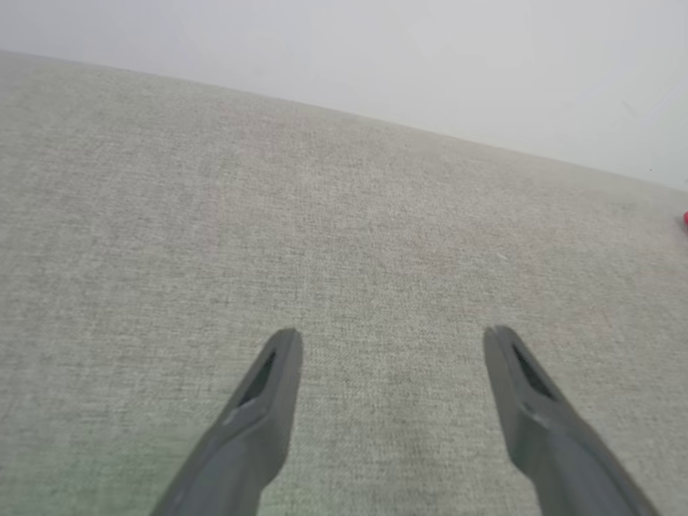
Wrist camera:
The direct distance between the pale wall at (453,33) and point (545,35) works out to 9.8 cm.
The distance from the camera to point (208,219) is 19.9 cm.
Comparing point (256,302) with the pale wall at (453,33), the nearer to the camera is point (256,302).
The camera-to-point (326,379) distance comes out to 14.8 cm.
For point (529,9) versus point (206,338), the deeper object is point (529,9).
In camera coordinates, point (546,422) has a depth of 7.2 cm.
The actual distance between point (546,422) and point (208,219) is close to 16.0 cm.
